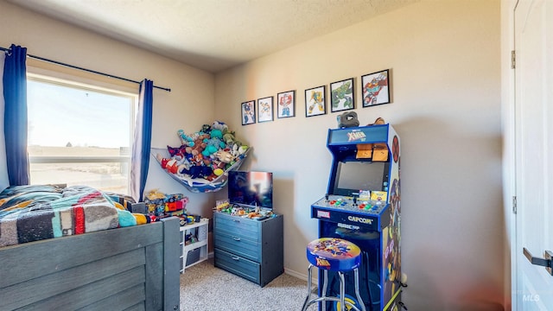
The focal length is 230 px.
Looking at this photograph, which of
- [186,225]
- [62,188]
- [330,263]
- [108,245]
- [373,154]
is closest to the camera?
[108,245]

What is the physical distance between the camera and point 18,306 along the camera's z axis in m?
0.79

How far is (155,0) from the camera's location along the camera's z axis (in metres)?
1.91

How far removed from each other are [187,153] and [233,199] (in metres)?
0.89

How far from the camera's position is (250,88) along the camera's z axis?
3.12 m

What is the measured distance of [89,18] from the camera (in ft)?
7.10

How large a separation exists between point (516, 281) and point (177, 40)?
3.33 meters

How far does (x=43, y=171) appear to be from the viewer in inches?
85.4

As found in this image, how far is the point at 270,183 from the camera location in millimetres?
2643

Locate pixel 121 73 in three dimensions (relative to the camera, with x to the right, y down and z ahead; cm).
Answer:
(-177, -93, 262)

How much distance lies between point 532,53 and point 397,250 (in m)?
1.48

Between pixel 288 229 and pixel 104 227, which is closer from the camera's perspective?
pixel 104 227

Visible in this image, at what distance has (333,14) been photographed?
2105 mm

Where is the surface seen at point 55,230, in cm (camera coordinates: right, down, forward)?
(-86, 29, 90)

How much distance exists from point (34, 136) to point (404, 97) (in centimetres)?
336

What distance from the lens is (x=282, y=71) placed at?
110 inches

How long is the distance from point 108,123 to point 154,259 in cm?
218

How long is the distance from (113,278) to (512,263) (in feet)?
6.59

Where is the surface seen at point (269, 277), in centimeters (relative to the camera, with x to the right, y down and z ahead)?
(-8, 133, 250)

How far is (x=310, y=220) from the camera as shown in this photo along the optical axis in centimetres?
254

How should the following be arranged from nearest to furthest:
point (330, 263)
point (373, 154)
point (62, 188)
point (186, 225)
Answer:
point (330, 263) → point (373, 154) → point (62, 188) → point (186, 225)

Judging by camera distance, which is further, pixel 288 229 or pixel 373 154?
pixel 288 229

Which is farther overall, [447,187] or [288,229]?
[288,229]
